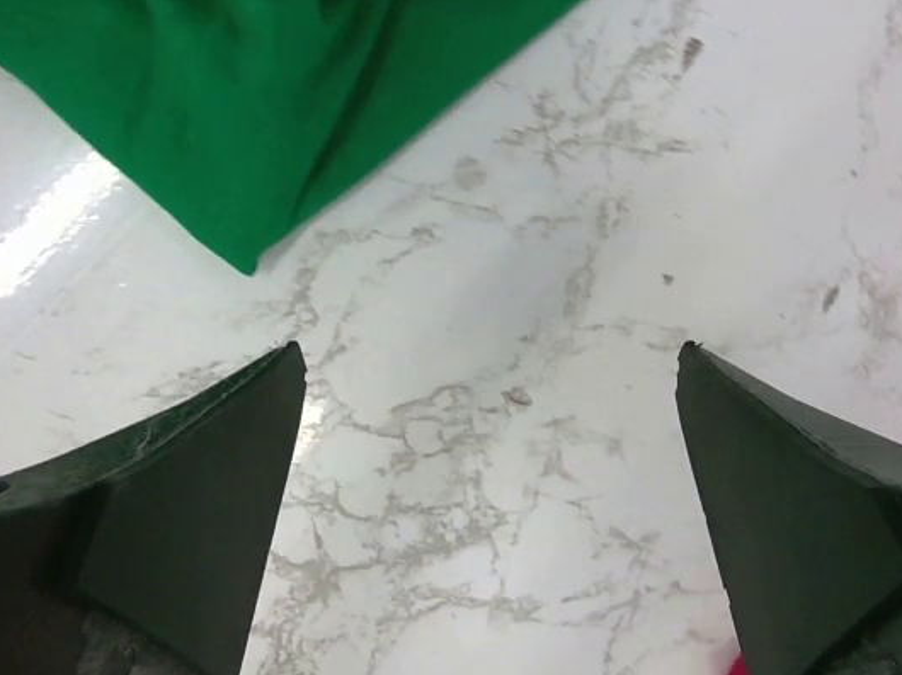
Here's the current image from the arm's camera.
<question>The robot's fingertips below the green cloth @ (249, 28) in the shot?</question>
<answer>yes</answer>
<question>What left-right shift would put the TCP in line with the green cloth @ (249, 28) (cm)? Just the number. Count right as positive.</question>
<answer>-7.3</answer>
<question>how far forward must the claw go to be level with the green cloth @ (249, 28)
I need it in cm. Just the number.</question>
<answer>10.8</answer>
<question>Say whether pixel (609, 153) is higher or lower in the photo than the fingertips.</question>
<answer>higher</answer>
